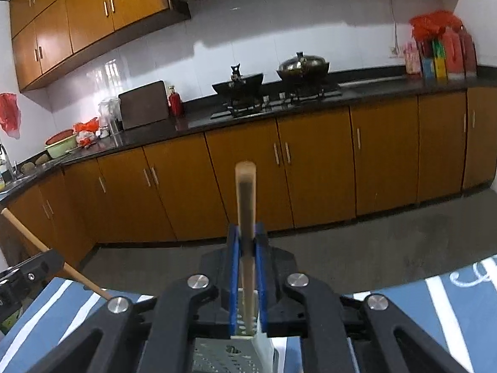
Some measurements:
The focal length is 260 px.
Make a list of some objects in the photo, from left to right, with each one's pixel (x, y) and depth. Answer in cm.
1. red plastic bag: [92, 126], 192.5 cm
2. red bottle: [175, 103], 181.0 cm
3. black wok: [250, 86], 143.3 cm
4. black gas stove: [293, 95], 140.8 cm
5. silver pot with lid: [303, 66], 134.9 cm
6. red plastic bag: [431, 25], 125.4 cm

